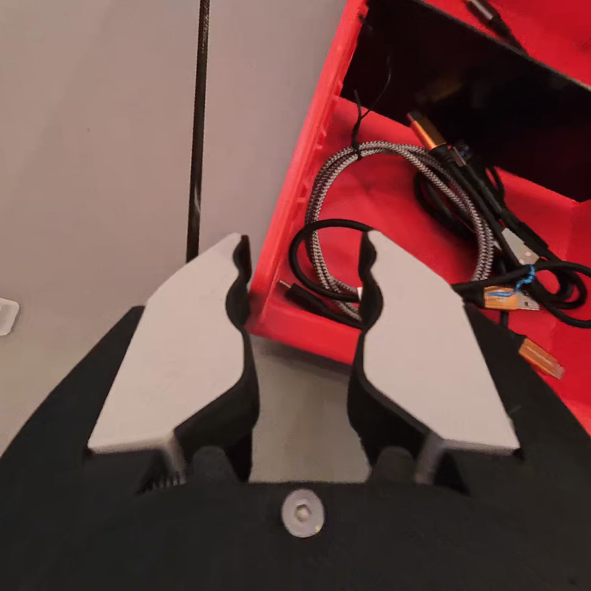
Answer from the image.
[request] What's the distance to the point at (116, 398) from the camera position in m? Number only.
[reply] 0.071
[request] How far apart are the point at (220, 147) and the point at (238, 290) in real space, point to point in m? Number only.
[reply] 0.141
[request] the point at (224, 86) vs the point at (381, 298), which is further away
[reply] point at (224, 86)
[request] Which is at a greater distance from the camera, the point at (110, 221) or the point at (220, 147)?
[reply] point at (110, 221)
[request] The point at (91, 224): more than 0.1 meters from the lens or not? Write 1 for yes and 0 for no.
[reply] 1
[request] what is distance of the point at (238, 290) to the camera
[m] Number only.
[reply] 0.099
